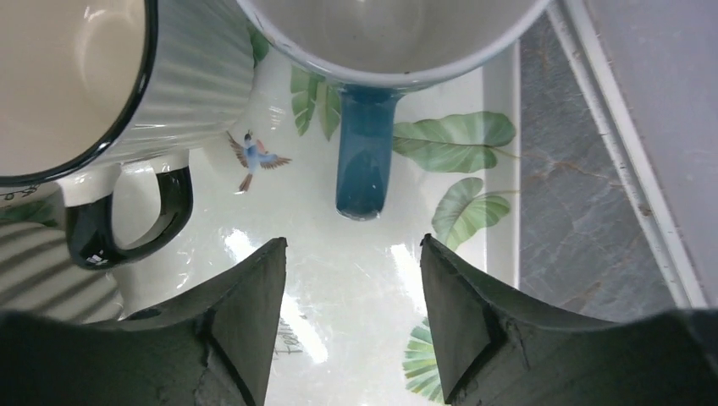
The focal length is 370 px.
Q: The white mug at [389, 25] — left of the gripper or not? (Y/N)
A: N.
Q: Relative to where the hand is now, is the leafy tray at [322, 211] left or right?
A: left
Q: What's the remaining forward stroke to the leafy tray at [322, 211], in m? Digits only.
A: 0.039
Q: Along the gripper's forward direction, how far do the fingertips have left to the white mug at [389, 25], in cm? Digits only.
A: 9.6
